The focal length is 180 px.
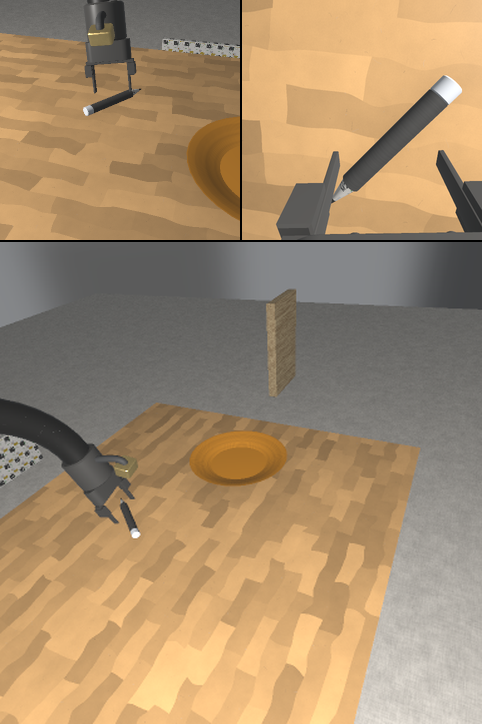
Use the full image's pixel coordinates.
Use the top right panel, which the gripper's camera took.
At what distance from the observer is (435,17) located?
0.128m

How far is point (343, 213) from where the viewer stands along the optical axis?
169 mm

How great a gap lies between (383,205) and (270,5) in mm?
192

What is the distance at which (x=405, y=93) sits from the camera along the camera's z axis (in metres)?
0.140

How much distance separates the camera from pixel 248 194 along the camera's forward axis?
0.187 m

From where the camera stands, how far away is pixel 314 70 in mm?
153

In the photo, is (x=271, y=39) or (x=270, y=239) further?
(x=270, y=239)

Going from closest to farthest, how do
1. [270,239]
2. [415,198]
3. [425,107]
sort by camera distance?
[425,107] < [415,198] < [270,239]

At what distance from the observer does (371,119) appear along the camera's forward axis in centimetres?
14.9

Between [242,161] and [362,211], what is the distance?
0.405 feet

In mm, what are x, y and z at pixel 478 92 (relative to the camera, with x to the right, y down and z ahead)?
(87, -20, 129)

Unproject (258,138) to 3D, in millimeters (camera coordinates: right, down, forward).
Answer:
(-95, 17, 174)

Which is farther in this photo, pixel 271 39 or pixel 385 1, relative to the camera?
pixel 271 39

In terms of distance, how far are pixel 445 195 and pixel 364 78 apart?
0.117 m

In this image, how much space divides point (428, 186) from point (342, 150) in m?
0.079

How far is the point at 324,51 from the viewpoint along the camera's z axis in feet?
0.487

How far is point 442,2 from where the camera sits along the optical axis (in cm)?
12.5
